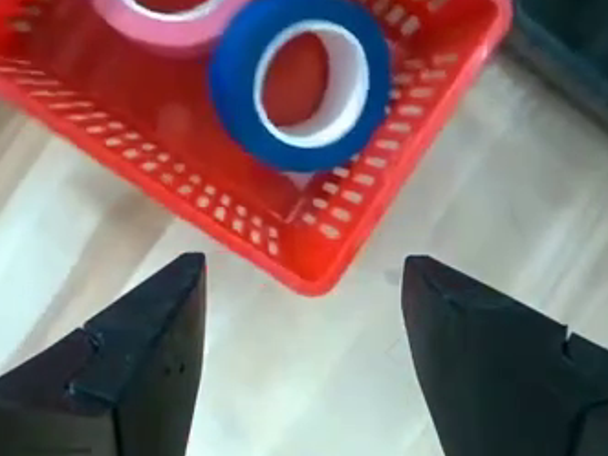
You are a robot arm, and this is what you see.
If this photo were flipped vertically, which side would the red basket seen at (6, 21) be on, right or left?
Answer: Left.
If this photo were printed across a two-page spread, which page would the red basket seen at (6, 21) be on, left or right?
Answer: Left.
